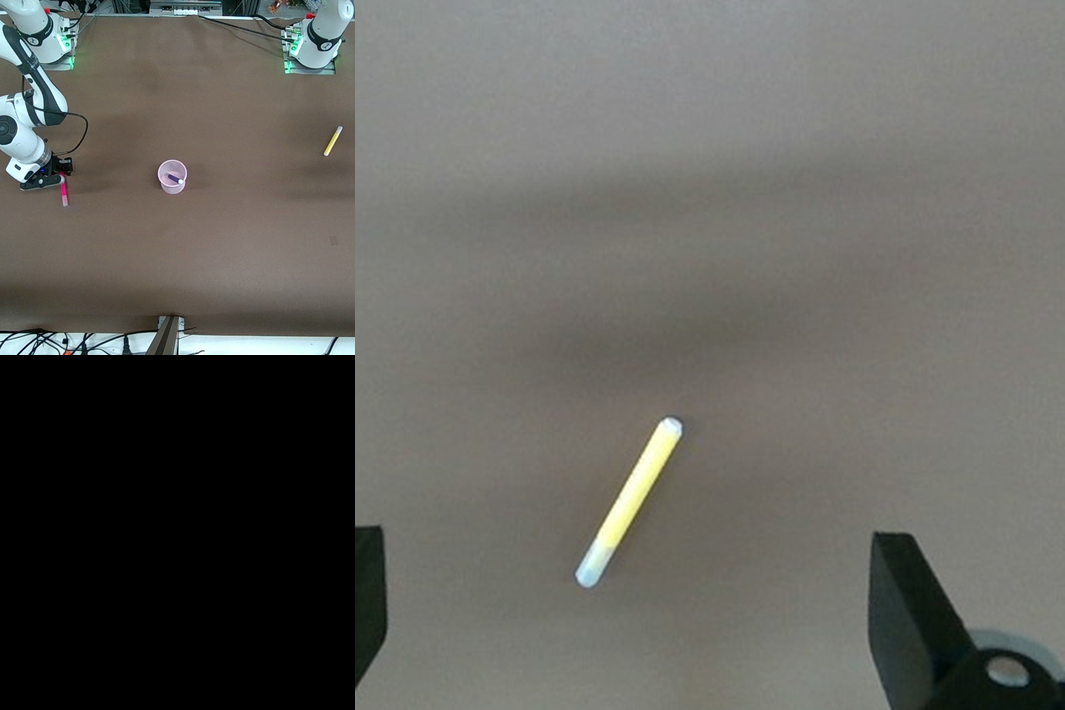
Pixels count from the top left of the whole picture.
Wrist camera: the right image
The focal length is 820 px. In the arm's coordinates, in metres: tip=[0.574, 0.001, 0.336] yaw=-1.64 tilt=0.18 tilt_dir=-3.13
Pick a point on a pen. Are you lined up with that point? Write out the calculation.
Pen: at (629, 503)
Going straight down, the gripper lands at: (655, 190)
Offset right in the image ≈ -0.021 m
Offset up in the image ≈ -0.204 m
Image right, in the arm's axes = (cos(yaw), sin(yaw)) = (cos(-1.64), sin(-1.64)) = (-0.069, -0.998)
Image up, in the arm's axes = (-sin(yaw), cos(yaw)) = (0.998, -0.069)
Move = offset right * image right + offset up * image up = -0.021 * (-0.069, -0.998) + (-0.204) * (0.998, -0.069) = (-0.202, 0.035) m
Goal = tip + move = (0.574, 0.001) + (-0.202, 0.035) = (0.372, 0.036) m
Length of the move = sqrt((-0.202)^2 + 0.035^2) = 0.205 m
Lined up (within 0.02 m)? 0.205 >= 0.02, so no
